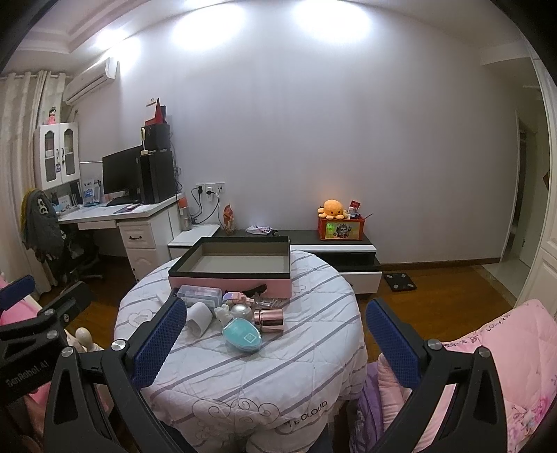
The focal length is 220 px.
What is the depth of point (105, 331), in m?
1.080
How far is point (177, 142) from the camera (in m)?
1.511
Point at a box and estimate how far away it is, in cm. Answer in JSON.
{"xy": [242, 265], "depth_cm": 60.5}
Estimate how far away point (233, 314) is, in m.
0.376
